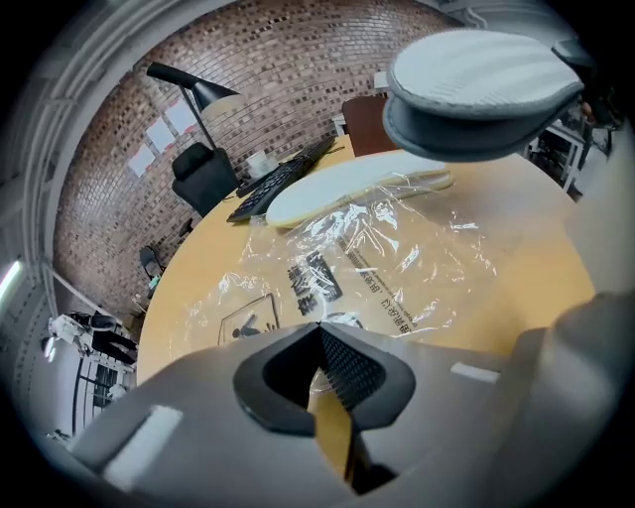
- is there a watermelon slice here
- no
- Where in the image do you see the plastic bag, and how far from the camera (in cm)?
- (377, 248), 13.8 centimetres
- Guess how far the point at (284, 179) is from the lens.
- roughly 29.2 centimetres
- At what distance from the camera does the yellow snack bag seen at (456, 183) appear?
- The camera can't see the yellow snack bag from here.
